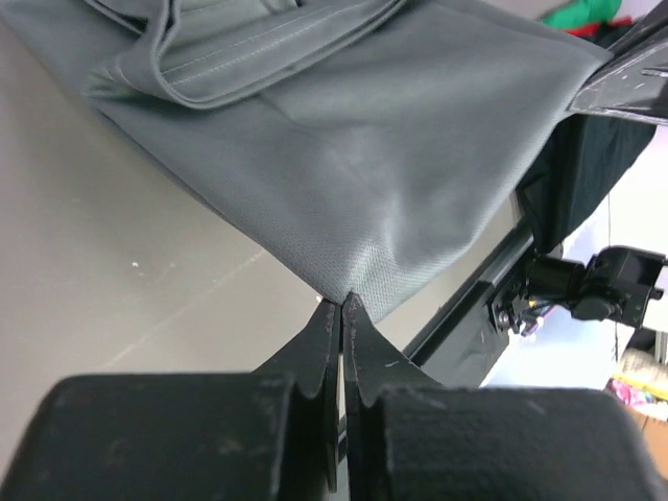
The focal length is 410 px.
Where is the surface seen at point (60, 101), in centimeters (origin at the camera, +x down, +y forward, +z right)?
(-7.1, 19.2, -13.3)

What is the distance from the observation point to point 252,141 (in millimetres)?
176

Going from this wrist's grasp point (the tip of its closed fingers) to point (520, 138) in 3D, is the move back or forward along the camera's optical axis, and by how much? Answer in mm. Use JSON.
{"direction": "forward", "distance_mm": 43}

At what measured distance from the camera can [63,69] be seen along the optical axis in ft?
0.603

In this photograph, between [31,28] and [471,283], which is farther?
[471,283]

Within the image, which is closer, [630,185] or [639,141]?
[639,141]

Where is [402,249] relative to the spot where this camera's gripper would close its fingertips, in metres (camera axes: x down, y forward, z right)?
(-0.020, 0.008, 0.023)

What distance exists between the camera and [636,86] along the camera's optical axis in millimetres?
210

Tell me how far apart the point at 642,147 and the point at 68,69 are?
687 millimetres

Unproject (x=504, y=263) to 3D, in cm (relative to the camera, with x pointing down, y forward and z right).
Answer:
(1.6, 51.2, 20.8)

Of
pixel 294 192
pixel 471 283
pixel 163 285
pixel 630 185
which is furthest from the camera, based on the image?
pixel 630 185

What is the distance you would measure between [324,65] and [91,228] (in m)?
0.150

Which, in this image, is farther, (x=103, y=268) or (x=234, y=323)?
(x=234, y=323)

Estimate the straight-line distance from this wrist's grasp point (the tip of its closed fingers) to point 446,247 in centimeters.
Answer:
5.0

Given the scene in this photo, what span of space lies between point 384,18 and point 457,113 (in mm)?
81

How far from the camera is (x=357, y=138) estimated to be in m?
0.183

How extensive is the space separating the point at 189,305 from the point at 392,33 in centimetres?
20.1

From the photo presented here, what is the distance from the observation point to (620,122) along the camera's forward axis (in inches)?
19.39

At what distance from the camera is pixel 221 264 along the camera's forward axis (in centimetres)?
26.4

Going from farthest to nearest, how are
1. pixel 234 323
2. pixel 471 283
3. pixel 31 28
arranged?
pixel 471 283 → pixel 234 323 → pixel 31 28

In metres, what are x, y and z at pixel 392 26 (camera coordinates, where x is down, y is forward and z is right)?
(-0.128, 0.231, 0.031)

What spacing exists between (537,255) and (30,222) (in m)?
0.546

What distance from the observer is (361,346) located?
0.309 feet

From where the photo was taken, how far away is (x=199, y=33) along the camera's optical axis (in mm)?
213

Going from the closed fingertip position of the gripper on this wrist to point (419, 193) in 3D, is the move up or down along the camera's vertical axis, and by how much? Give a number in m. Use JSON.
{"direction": "up", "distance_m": 0.044}

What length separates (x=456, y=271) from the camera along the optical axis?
45.1 cm

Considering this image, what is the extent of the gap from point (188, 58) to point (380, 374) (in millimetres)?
193
